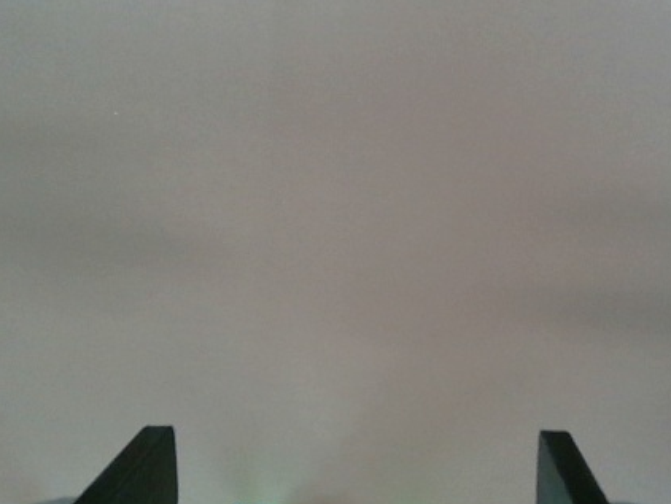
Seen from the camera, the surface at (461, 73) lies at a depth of 51 centimetres.
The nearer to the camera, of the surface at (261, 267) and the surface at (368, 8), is the surface at (368, 8).
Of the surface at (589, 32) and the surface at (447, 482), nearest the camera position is the surface at (589, 32).
